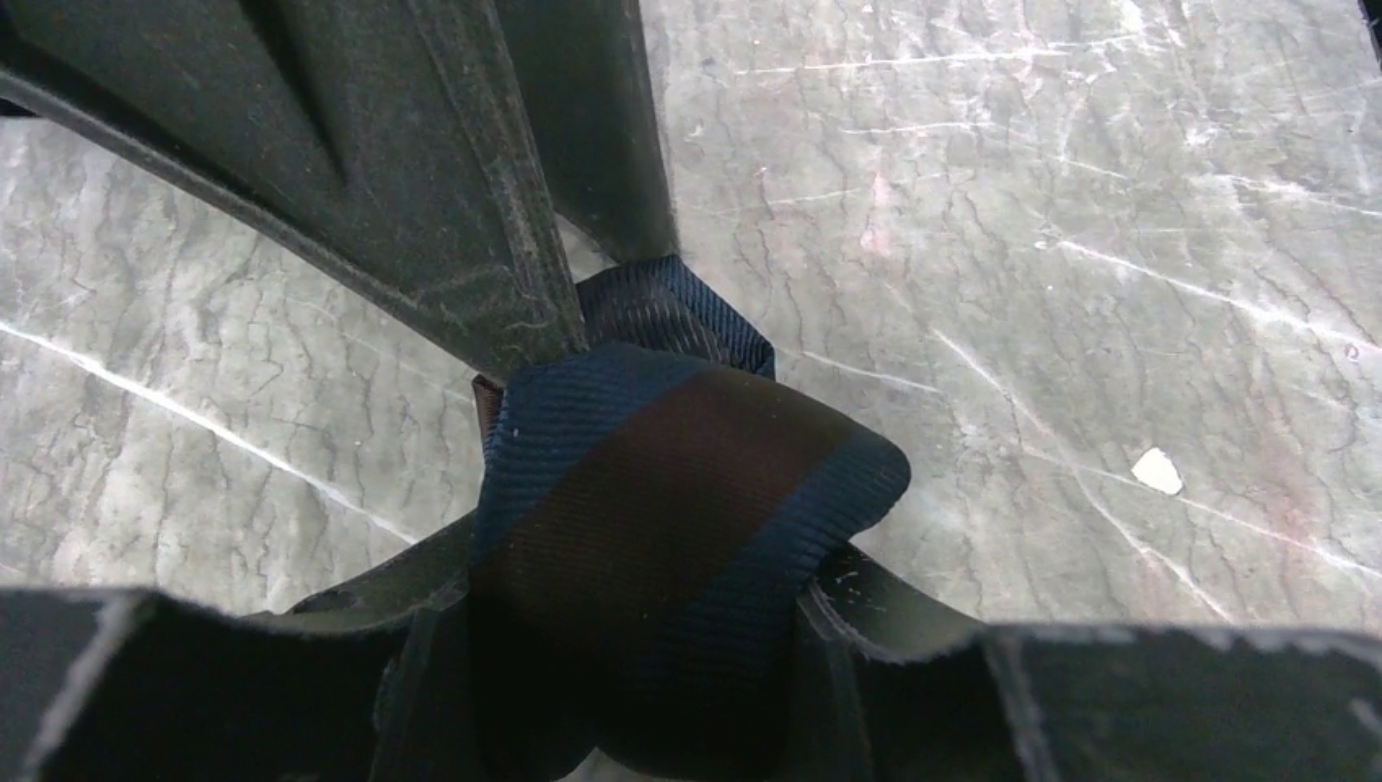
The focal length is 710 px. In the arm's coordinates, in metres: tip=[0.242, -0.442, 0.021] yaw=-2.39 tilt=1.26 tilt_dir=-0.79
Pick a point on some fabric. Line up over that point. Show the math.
Fabric: at (678, 487)
Spot straight below the gripper: (660, 477)
Offset right in the image ≈ 0.010 m
Offset up in the image ≈ -0.015 m
Image right, in the arm's axes = (cos(yaw), sin(yaw)) = (cos(-2.39), sin(-2.39)) = (-0.731, -0.683)
Image up, in the arm's axes = (-sin(yaw), cos(yaw)) = (0.683, -0.731)
Move = offset right · image right + offset up · image up = 0.010 · (-0.731, -0.683) + (-0.015) · (0.683, -0.731) = (-0.018, 0.004) m
New position = tip + move = (0.242, -0.442) + (-0.018, 0.004) = (0.224, -0.438) m
Distance to move = √((-0.018)² + 0.004²) = 0.018 m
Lined up before the move (within 0.02 m)? 0.018 < 0.02, so yes
